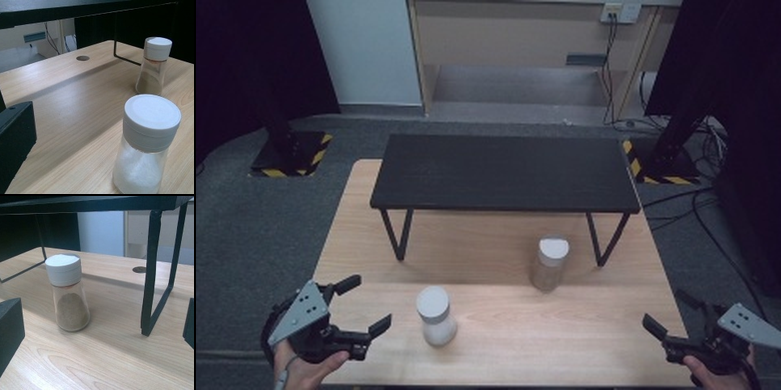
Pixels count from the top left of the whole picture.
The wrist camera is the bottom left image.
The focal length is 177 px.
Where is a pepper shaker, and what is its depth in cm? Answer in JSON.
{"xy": [69, 293], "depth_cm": 34.2}
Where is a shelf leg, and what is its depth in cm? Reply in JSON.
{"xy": [152, 272], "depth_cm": 27.1}
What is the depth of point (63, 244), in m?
1.78
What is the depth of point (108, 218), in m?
1.74
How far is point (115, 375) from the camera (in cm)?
28.9
